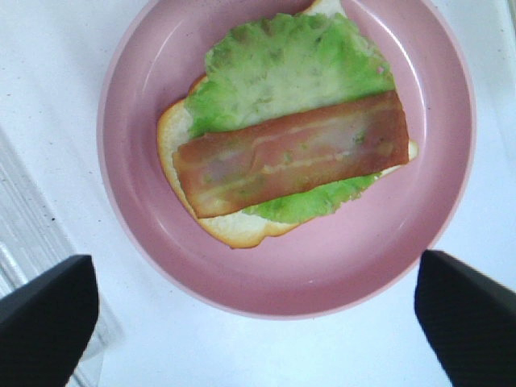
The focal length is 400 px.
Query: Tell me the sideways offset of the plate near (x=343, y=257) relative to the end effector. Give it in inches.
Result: 2.3 inches to the right, more or less.
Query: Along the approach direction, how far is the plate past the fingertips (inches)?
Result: I'd say 4.8 inches.
